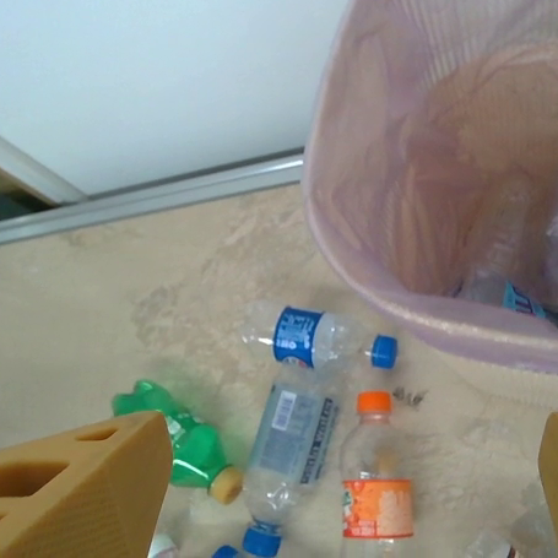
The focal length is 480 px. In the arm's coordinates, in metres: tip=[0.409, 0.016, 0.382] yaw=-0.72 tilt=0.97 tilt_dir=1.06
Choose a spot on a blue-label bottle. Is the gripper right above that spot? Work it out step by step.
Blue-label bottle: pixel (312, 337)
Where the gripper would land: (478, 489)
Offset right in the image ≈ -0.134 m
Offset up in the image ≈ 0.127 m
Image right, in the arm's axes = (cos(yaw), sin(yaw)) = (cos(-0.72), sin(-0.72)) = (0.752, -0.659)
Image up, in the arm's axes = (-sin(yaw), cos(yaw)) = (0.659, 0.752)
Move = offset right × image right + offset up × image up = -0.134 × (0.752, -0.659) + 0.127 × (0.659, 0.752) = (-0.017, 0.184) m
New position = tip + move = (0.409, 0.016) + (-0.017, 0.184) = (0.392, 0.200) m
Length of the move = √((-0.017)² + 0.184²) = 0.185 m
Lined up (within 0.02 m)? 0.185 ≥ 0.02, so no
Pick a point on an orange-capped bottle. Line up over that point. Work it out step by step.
Orange-capped bottle: pixel (375, 485)
Where the gripper would land: (478, 489)
Offset right in the image ≈ -0.075 m
Offset up in the image ≈ 0.002 m
Image right, in the arm's axes = (cos(yaw), sin(yaw)) = (cos(-0.72), sin(-0.72)) = (0.752, -0.659)
Image up, in the arm's axes = (-sin(yaw), cos(yaw)) = (0.659, 0.752)
Move = offset right × image right + offset up × image up = -0.075 × (0.752, -0.659) + 0.002 × (0.659, 0.752) = (-0.055, 0.051) m
New position = tip + move = (0.409, 0.016) + (-0.055, 0.051) = (0.354, 0.067) m
Length of the move = √((-0.055)² + 0.051²) = 0.075 m
Lined up already (within 0.02 m)? 0.075 ≥ 0.02, so no
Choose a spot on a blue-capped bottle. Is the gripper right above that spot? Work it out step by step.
Blue-capped bottle: pixel (287, 435)
Where the gripper would land: (478, 489)
Offset right in the image ≈ -0.155 m
Offset up in the image ≈ 0.042 m
Image right, in the arm's axes = (cos(yaw), sin(yaw)) = (cos(-0.72), sin(-0.72)) = (0.752, -0.659)
Image up, in the arm's axes = (-sin(yaw), cos(yaw)) = (0.659, 0.752)
Move = offset right × image right + offset up × image up = -0.155 × (0.752, -0.659) + 0.042 × (0.659, 0.752) = (-0.089, 0.134) m
New position = tip + move = (0.409, 0.016) + (-0.089, 0.134) = (0.320, 0.150) m
Length of the move = √((-0.089)² + 0.134²) = 0.161 m
Lined up (within 0.02 m)? 0.161 ≥ 0.02, so no
